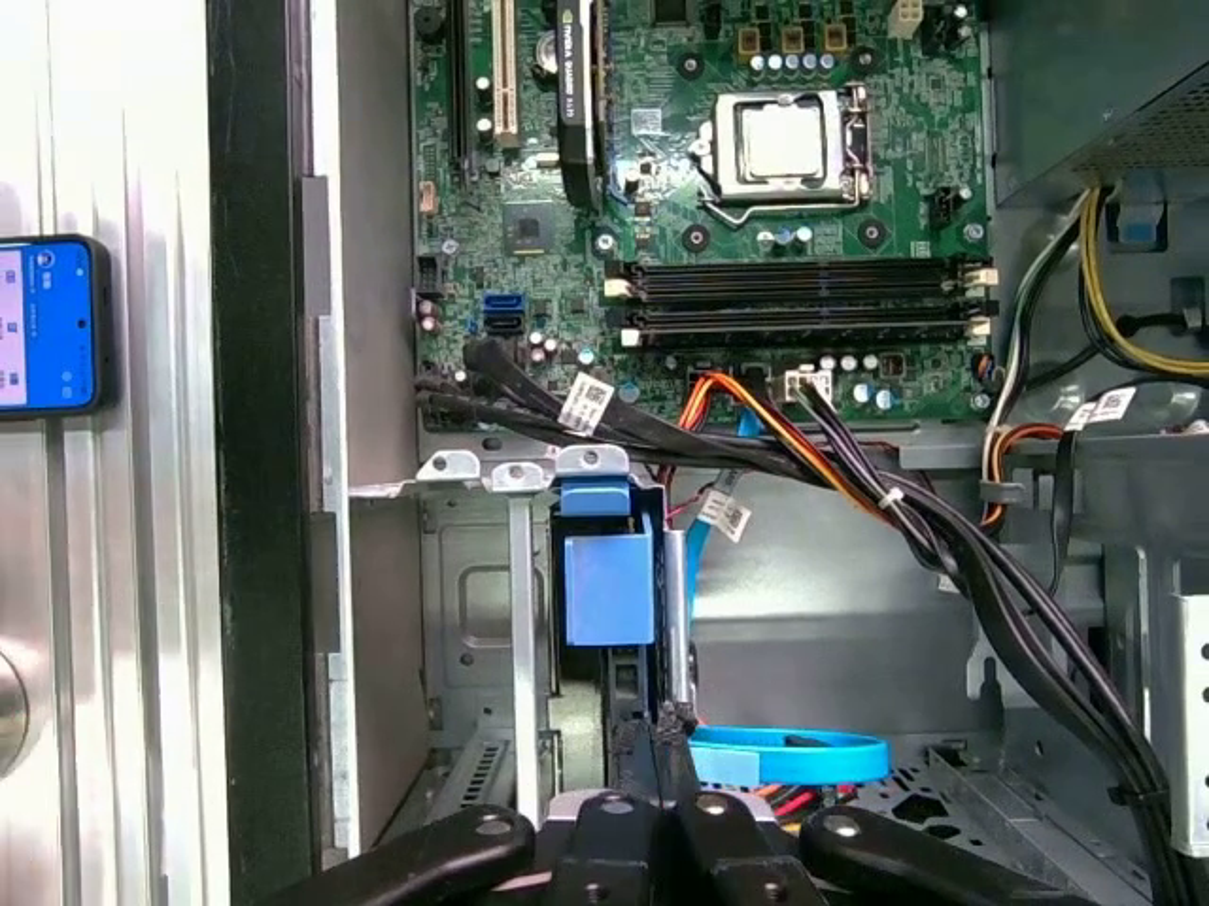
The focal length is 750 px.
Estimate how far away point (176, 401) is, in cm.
33.8
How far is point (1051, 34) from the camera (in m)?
0.282
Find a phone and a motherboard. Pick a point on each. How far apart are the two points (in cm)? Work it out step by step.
Phone: at (51, 274), depth ≈ 32.4 cm
Motherboard: at (669, 189), depth ≈ 31.8 cm
Gap in the image plane ≈ 27.2 cm
Depth gap = 32.4 - 31.8 = 0.6 cm
Distance = √(gap in the image plane² + depth gap²) = √(27.2² + 0.6²) = 27.2 cm
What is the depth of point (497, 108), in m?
0.308
